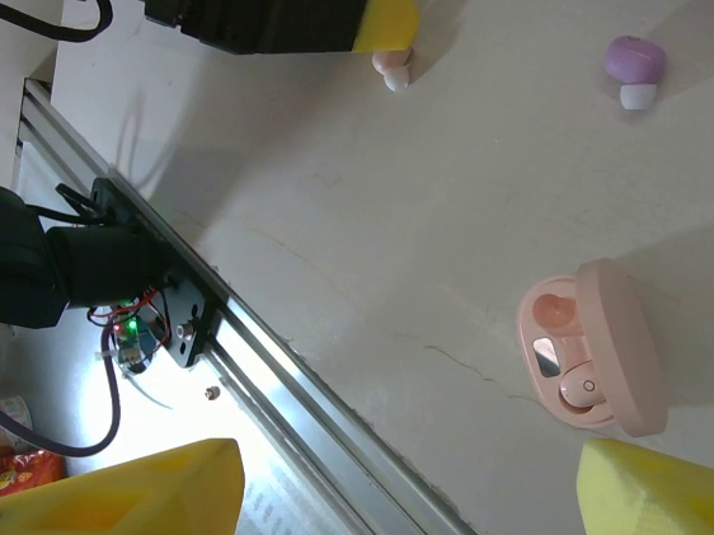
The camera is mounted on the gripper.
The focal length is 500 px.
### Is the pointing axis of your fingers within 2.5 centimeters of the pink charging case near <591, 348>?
no

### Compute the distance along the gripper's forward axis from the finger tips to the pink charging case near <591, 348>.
~5.9 centimeters

